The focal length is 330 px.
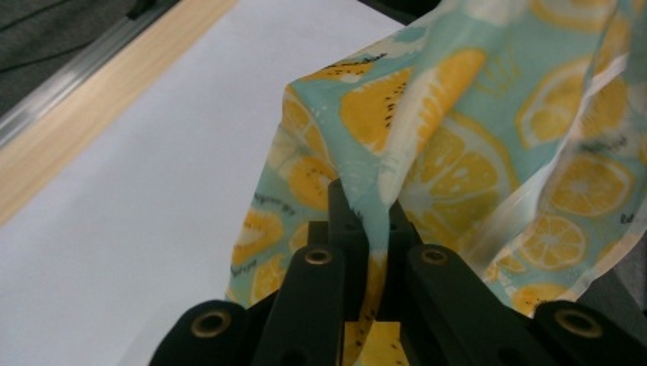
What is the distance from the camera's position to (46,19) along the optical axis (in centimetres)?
108.7

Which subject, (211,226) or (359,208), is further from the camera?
(211,226)

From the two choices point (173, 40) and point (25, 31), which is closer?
point (173, 40)

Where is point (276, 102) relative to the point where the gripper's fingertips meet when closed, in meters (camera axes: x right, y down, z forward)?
(-0.063, -0.098, 0.261)

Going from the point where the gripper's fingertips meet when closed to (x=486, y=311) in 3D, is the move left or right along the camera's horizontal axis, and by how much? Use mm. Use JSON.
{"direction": "right", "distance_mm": 18}

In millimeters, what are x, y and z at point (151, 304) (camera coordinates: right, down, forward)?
(-146, 103, 279)

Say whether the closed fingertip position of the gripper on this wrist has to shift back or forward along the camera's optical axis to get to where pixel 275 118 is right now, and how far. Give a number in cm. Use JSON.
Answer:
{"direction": "forward", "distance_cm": 25.4}

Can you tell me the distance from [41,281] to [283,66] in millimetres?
313

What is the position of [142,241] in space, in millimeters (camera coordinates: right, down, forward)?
(-163, 53, 296)

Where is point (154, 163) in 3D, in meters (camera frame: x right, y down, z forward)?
(-0.166, -0.019, 0.324)

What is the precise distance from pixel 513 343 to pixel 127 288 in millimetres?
310

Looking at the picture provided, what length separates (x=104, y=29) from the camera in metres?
1.11

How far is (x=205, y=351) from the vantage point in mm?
51

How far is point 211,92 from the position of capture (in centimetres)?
36.5

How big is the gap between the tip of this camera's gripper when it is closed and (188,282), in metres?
0.23

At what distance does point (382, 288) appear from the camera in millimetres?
80

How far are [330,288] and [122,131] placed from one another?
13.60 inches

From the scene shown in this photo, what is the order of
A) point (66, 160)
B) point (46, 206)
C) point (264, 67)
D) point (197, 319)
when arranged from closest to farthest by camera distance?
point (197, 319) < point (46, 206) < point (66, 160) < point (264, 67)

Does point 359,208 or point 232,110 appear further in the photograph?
point 232,110

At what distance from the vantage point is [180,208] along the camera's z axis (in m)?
0.31

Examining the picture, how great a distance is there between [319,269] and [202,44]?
392 millimetres

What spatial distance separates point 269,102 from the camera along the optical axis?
14.67 inches

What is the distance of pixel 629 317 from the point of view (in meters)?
0.43

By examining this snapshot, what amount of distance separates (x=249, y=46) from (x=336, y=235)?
375 millimetres

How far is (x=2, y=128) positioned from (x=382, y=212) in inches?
49.42

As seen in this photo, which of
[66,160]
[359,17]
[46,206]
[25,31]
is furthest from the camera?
[25,31]

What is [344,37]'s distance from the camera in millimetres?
430
